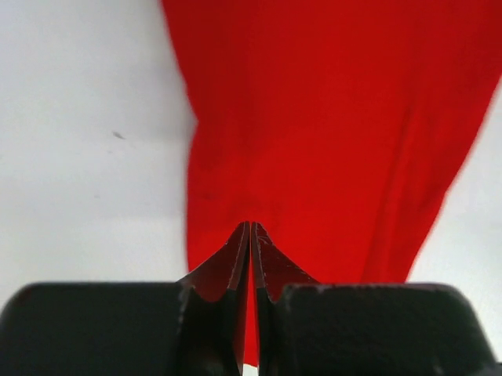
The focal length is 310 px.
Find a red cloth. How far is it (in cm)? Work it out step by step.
Location: (340, 110)
Endpoints: (193, 141), (472, 141)
Span in pixels = 472 − 193 = 279 px
Actual span ≈ 17.6 cm
Depth = focal length × actual span / span in pixels = 310 × 17.6 / 279 = 19.6 cm
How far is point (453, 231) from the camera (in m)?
0.229
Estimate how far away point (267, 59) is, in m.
0.167
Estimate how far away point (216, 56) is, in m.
0.167
